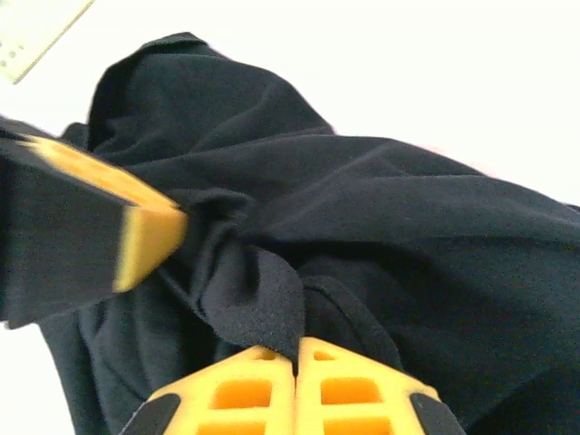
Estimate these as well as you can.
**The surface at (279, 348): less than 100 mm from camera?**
yes

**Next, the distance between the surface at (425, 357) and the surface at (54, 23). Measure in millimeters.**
524 mm

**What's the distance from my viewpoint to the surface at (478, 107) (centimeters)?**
23.3 cm

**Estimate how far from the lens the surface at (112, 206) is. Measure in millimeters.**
118 mm

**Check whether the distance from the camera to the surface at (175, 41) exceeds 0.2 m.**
yes

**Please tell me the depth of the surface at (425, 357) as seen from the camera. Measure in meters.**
0.131 m

